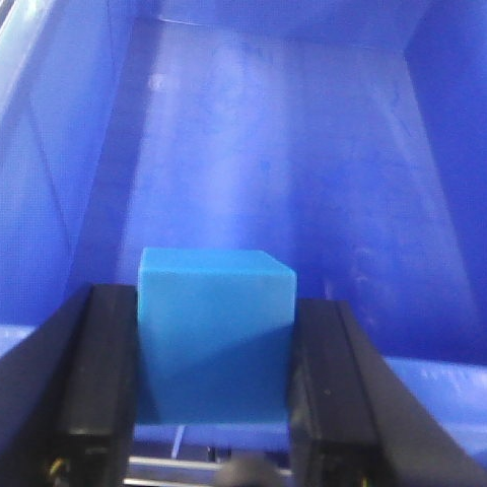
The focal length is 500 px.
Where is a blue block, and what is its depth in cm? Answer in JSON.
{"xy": [216, 308], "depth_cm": 10.1}
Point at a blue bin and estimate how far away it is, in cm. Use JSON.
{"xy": [351, 139], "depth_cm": 47.0}
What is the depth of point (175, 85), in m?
0.485
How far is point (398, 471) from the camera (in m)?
0.060
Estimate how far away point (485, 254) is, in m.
0.376
